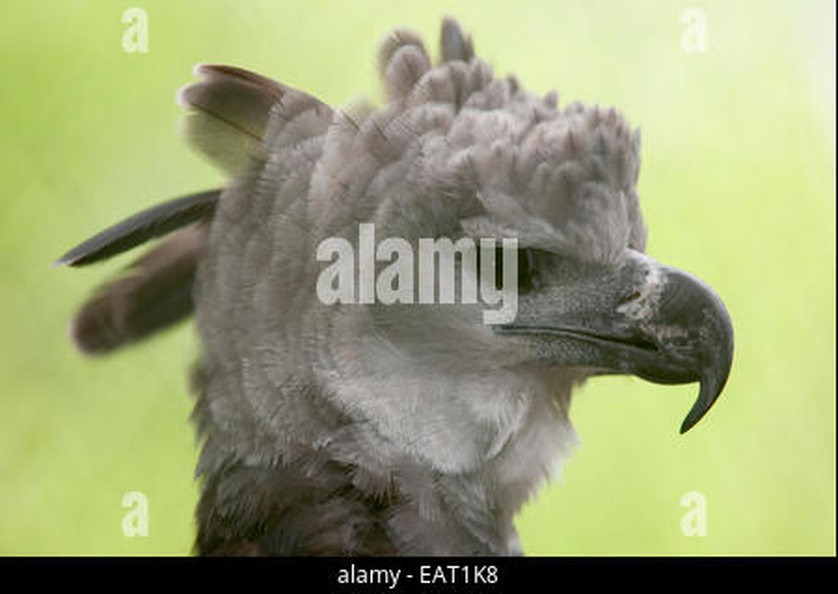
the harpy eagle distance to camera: 442 mm
